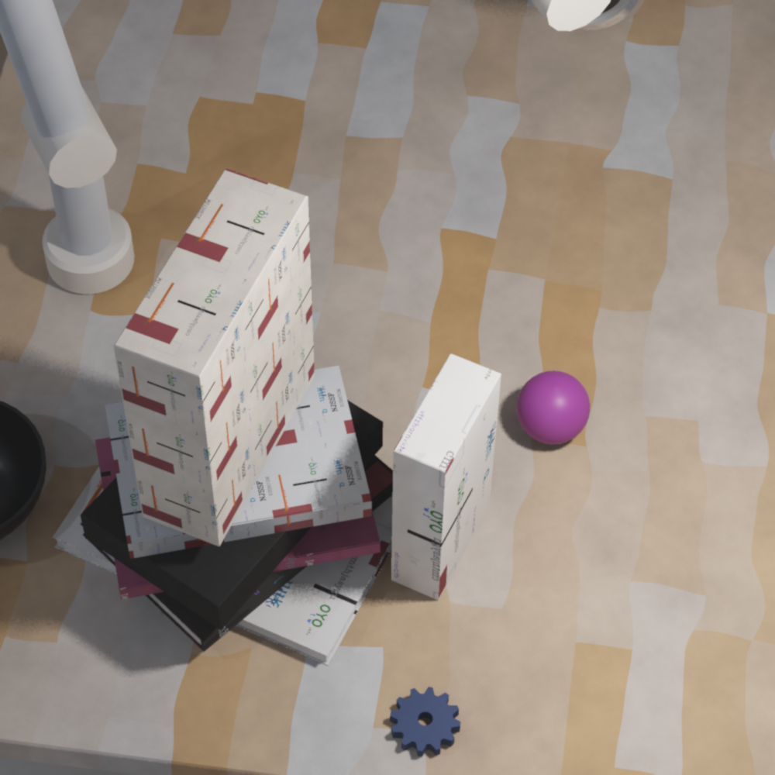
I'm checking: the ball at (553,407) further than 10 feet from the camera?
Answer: no
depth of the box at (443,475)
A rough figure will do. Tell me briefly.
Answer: Maybe 5 feet.
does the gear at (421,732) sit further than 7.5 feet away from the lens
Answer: no
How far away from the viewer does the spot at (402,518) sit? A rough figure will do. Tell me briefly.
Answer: Roughly 5 feet.
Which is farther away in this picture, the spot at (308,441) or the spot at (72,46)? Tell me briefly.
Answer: The spot at (72,46), I'd say.
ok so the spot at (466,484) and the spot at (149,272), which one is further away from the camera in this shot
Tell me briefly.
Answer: Farther: the spot at (149,272)
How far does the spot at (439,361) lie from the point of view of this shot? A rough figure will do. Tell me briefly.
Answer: Its depth is about 6 feet.
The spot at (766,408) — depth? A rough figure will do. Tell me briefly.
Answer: Close to 5 feet.
